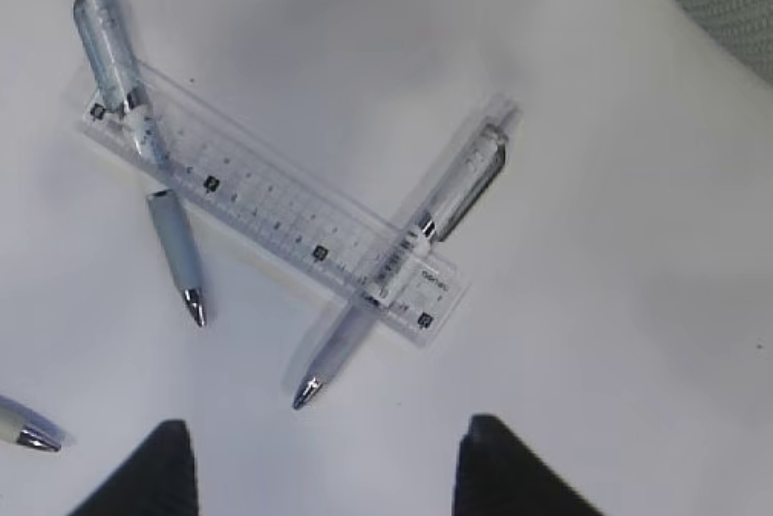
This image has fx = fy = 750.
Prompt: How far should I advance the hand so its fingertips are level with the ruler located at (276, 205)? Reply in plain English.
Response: Roughly 0.180 m ahead of the tips.

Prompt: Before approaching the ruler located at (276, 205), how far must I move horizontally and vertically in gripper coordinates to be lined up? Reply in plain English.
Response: It's 0.015 m left and 0.021 m down.

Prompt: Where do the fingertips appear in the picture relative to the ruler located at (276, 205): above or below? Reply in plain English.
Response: The fingertips appear below the ruler located at (276, 205) in the picture.

